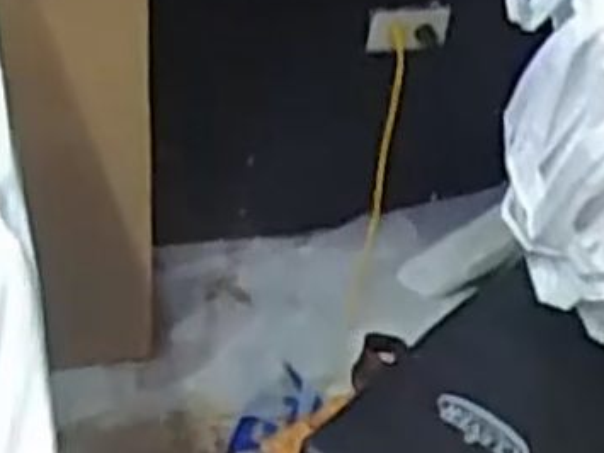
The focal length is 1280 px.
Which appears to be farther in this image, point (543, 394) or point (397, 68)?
point (397, 68)

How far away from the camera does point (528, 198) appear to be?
1.139 m

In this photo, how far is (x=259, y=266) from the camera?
1.975m

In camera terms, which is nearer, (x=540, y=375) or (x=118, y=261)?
(x=540, y=375)

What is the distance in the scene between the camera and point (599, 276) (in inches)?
42.46

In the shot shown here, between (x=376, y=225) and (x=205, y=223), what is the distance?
0.324 meters

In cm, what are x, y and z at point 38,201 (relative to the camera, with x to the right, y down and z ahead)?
(-36.2, -3.4, 174.0)

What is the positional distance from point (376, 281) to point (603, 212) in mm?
860

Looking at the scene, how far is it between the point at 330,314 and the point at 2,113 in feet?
3.283

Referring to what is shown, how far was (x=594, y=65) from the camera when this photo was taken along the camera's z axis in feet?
3.518

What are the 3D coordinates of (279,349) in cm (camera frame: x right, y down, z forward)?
(-3.3, 18.0, 187.8)

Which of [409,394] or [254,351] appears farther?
[254,351]

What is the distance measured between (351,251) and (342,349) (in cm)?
16.1

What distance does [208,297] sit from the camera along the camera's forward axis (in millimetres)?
1945

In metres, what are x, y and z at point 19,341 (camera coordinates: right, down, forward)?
(-0.171, 0.070, 0.769)

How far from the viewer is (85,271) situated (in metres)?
1.794

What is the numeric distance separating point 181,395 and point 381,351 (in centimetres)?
62.8

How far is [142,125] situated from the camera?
1763 mm

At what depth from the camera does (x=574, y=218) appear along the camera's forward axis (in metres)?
1.087

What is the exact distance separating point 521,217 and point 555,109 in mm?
98

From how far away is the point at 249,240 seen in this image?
6.692ft
